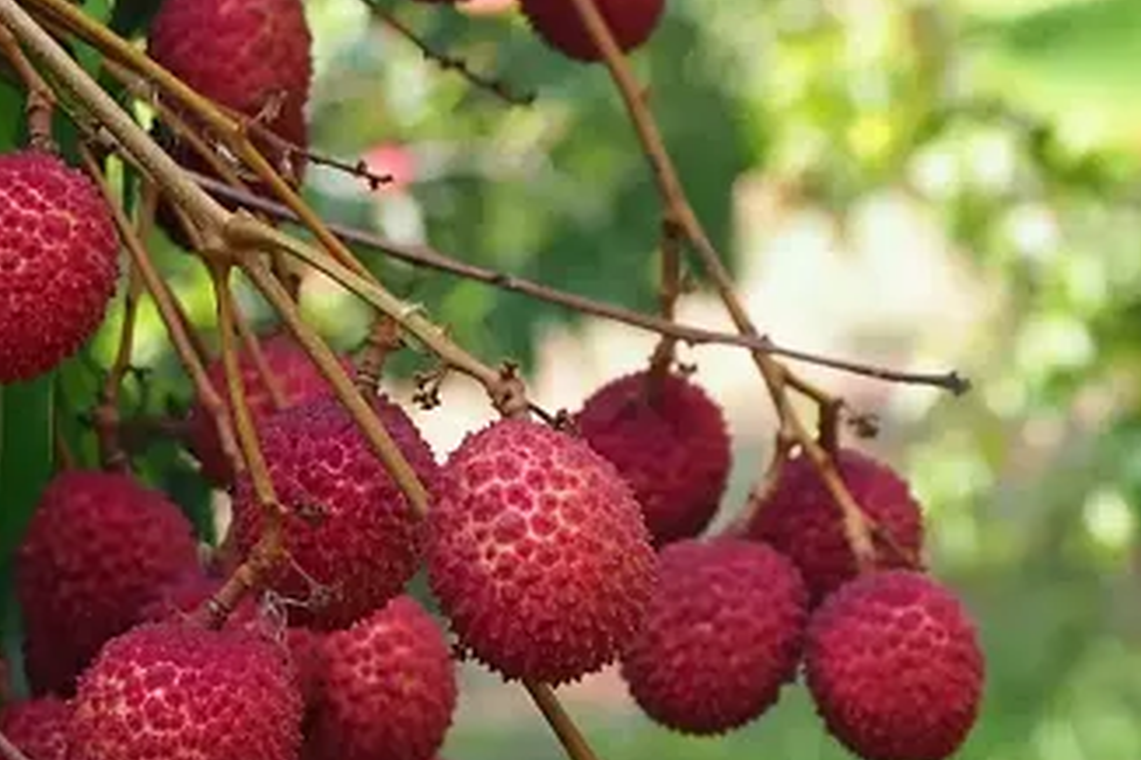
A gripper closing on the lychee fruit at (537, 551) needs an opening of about 3 cm.
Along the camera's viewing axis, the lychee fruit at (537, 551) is 49 cm out.
